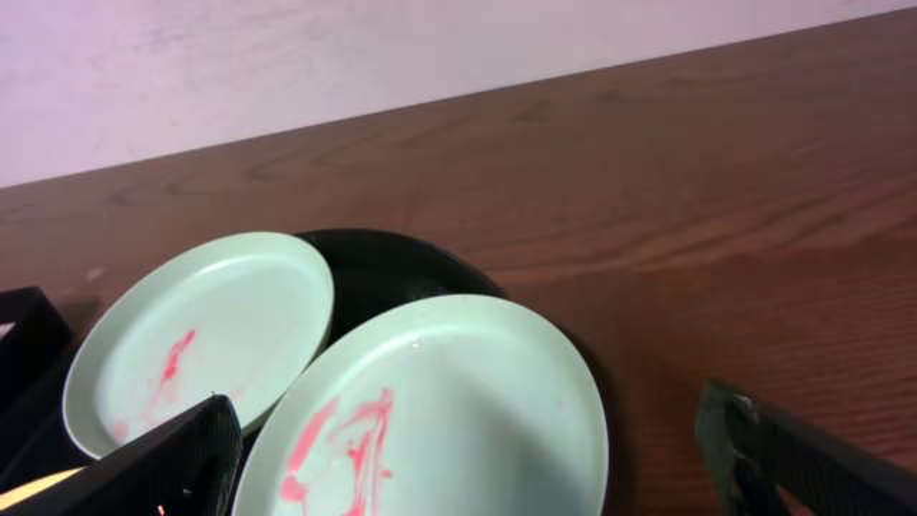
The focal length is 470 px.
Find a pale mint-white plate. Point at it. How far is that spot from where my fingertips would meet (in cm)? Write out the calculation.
Where the fingertips would meet: at (453, 427), depth: about 9.5 cm
Pale mint-white plate: at (215, 328), depth: about 33.8 cm
Forward = object depth - fingertip depth = 33.8 - 9.5 = 24.3 cm
Right of the fingertips: about -17.4 cm
Down from the fingertips: about 1.8 cm
Straight-line distance = sqrt(forward^2 + right^2 + down^2) = sqrt(24.3^2 + (-17.4)^2 + 1.8^2) = 29.9 cm
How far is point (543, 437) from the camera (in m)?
0.223
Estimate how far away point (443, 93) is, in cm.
59.3
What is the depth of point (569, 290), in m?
0.314
